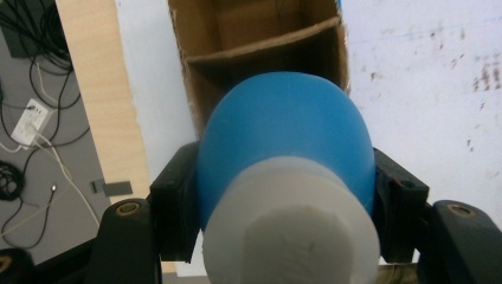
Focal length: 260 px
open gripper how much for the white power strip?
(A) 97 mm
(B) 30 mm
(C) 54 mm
(A)

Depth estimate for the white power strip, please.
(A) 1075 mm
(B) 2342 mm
(A)

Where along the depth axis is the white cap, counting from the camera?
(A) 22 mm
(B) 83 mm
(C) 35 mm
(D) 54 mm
(D)

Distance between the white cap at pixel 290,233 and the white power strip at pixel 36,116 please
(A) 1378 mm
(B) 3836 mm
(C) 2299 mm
(A)

